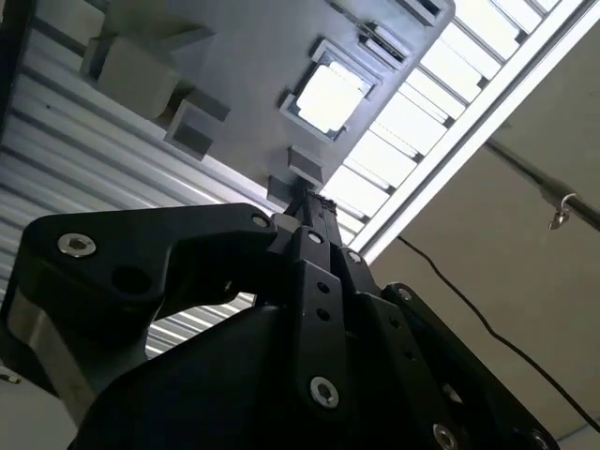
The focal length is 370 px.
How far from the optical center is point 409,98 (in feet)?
1.03

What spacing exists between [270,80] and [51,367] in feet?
0.89

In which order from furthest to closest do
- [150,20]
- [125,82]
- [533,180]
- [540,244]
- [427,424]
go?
[540,244] > [533,180] > [150,20] > [125,82] > [427,424]

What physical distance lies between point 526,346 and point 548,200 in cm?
146.8

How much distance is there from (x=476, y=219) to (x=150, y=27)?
1.26m

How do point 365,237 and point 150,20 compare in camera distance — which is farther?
point 365,237

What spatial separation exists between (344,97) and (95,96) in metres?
0.21

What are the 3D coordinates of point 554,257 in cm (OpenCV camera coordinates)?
(95.7, 12.4, 137.7)

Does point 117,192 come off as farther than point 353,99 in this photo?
Yes

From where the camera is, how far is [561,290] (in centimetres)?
146.2

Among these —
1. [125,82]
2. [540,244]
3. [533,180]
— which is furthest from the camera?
[540,244]

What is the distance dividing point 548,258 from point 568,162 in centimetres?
37.3

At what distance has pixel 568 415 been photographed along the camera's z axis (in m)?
2.05

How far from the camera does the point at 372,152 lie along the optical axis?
33.9cm

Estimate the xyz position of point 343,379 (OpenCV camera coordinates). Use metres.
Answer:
(0.008, 0.029, 0.068)

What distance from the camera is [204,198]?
1.185 feet

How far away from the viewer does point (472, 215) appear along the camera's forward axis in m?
1.29

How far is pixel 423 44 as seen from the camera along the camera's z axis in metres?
0.28

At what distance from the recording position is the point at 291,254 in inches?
4.51

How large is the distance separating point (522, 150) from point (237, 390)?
1379 millimetres

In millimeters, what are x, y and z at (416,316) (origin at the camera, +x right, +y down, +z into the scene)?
(34, 26, 106)

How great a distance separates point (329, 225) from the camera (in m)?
0.14

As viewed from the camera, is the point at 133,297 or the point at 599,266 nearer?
the point at 133,297
